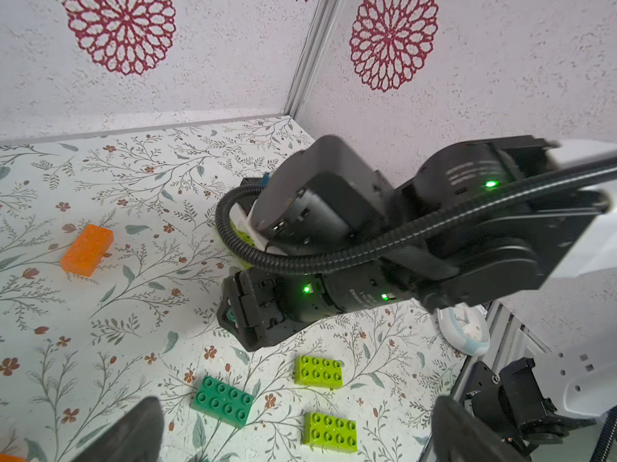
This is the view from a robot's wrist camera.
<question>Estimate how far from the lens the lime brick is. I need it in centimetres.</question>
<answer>34.5</answer>
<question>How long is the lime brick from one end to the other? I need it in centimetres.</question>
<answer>6.9</answer>
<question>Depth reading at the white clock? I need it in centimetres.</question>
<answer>52.4</answer>
